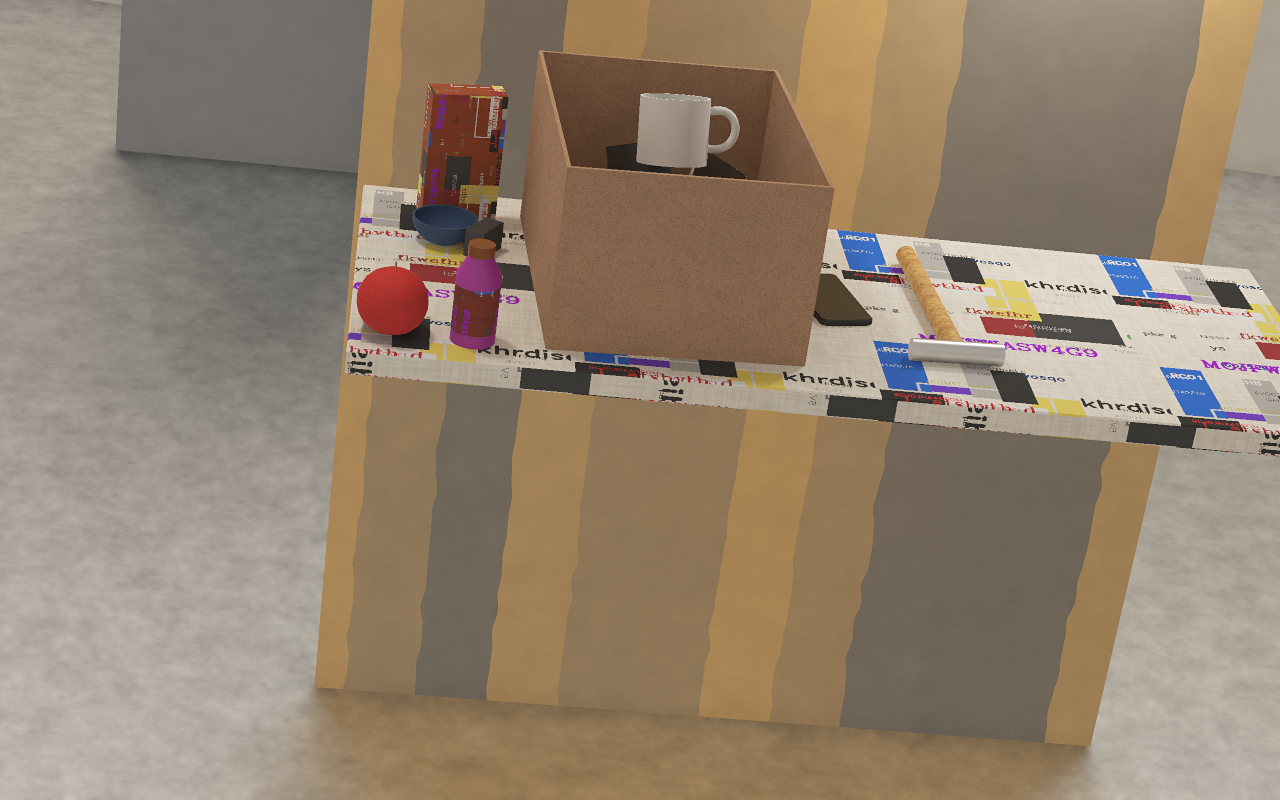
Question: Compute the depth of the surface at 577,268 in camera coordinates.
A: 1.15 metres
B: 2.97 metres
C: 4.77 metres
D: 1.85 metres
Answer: B

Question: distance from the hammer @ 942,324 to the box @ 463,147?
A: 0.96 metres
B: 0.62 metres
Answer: B

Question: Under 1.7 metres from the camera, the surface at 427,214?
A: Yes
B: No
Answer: B

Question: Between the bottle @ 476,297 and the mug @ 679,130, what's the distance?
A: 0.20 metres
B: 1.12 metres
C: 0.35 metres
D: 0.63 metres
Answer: C

